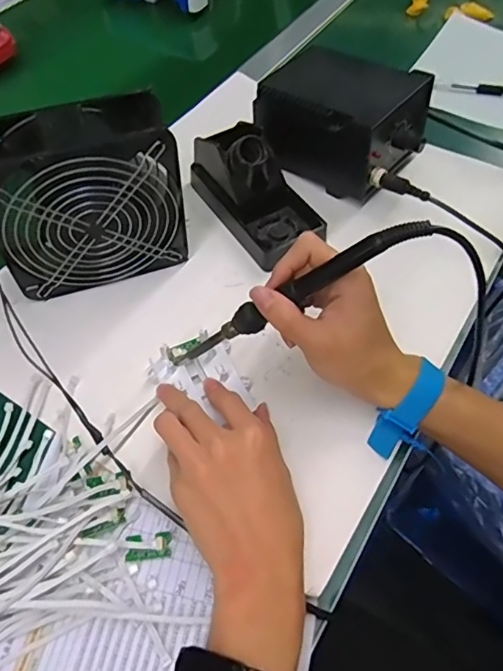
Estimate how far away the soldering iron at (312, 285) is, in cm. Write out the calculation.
Edge pixels: (172, 363), (427, 221)
Real size across the line of sight ≈ 20.1 cm
Apparent size = sqrt((427 - 172)^2 + (363 - 221)^2) = 292 px
Focal length ≈ 520 px
Depth = focal length * real size / apparent size = 520 * 20.1 / 292 = 35.8 cm
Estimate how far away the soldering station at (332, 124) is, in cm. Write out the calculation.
Edge pixels: (253, 100), (422, 142)
Real size across the line of sight ≈ 18.3 cm
Apparent size = sqrt((422 - 253)^2 + (142 - 100)^2) = 174 px
Depth = focal length * real size / apparent size = 520 * 18.3 / 174 = 54.7 cm
